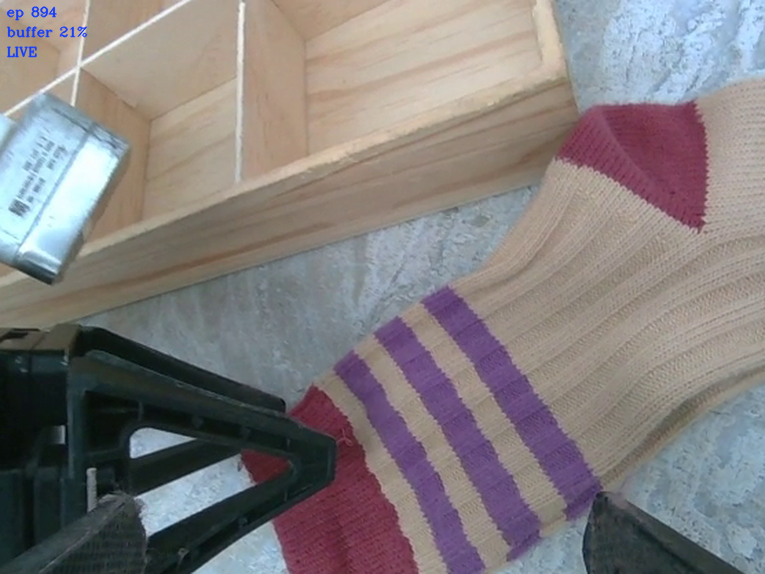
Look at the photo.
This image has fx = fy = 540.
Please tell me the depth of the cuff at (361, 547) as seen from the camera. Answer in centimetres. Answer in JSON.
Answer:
{"estimate_cm": 18.2}
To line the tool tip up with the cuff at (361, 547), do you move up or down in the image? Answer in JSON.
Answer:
{"estimate": "down"}
